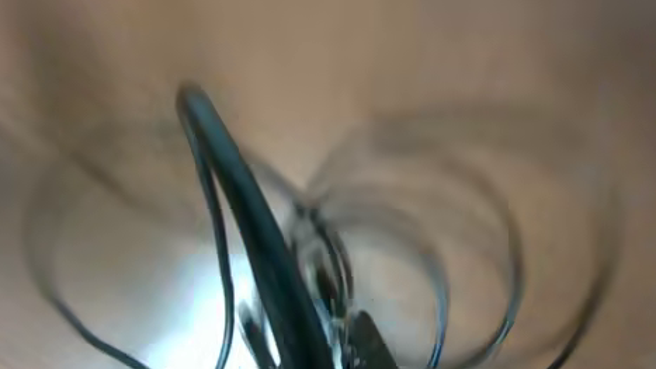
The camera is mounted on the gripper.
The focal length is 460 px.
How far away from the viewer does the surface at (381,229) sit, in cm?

Roughly 30.8cm from the viewpoint.

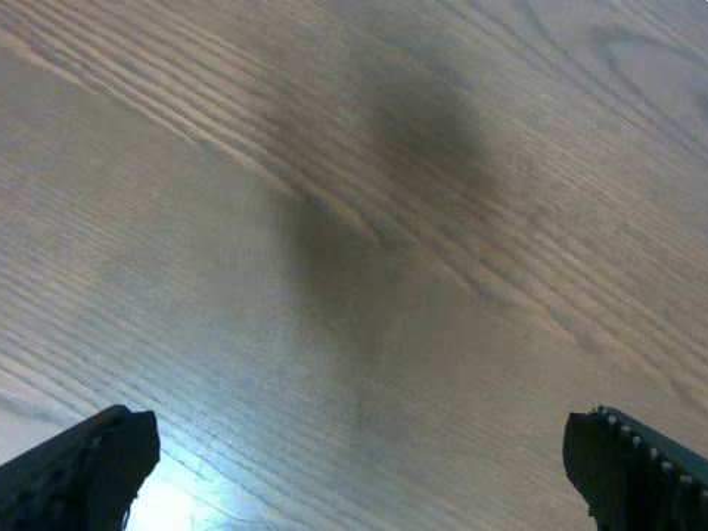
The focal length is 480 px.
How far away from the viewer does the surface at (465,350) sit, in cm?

Roughly 33.0cm from the viewpoint.

